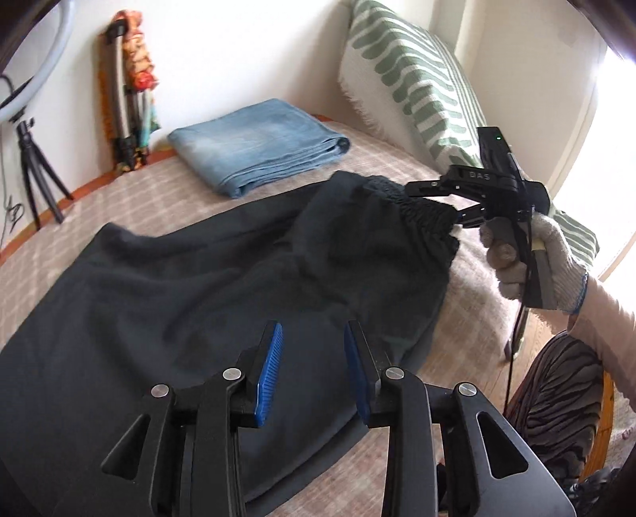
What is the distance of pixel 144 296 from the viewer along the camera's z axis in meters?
0.177

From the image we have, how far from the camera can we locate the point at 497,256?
0.665ft

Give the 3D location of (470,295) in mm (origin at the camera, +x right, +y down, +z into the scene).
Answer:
(186, 37, 246)

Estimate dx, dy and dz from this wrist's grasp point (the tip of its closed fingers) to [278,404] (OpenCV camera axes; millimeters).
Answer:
(-24, 66, 22)

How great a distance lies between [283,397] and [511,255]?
0.254m

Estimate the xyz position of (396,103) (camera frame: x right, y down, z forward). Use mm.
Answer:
(206, -397, 481)

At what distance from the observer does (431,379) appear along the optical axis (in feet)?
0.587

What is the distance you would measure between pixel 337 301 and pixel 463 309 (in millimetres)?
149

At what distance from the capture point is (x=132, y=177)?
0.316 m

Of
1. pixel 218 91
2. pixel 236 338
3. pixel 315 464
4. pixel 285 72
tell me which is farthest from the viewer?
pixel 285 72

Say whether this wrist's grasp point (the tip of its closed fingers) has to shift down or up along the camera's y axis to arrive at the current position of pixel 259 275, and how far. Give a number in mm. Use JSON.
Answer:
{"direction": "up", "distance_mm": 25}

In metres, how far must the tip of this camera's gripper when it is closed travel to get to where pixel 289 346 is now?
0.064

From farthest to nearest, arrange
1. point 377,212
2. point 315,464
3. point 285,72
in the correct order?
point 285,72 > point 377,212 > point 315,464

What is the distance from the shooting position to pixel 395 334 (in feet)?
0.613

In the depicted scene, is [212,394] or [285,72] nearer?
[212,394]

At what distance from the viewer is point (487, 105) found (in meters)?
0.643

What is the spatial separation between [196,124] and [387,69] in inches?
18.40

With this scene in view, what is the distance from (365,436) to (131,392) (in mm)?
184

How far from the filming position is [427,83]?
41.3cm

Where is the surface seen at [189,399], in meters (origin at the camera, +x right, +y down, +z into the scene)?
(-0.039, 0.042, 0.061)

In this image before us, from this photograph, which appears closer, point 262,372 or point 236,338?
point 262,372

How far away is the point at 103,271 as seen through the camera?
6.89 inches

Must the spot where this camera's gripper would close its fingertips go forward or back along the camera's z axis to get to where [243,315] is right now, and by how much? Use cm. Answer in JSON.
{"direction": "forward", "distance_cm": 6.4}

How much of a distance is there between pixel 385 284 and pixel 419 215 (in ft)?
0.290

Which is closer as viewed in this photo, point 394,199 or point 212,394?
point 212,394

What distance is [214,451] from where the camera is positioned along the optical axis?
41mm

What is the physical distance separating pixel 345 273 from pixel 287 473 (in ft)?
0.572
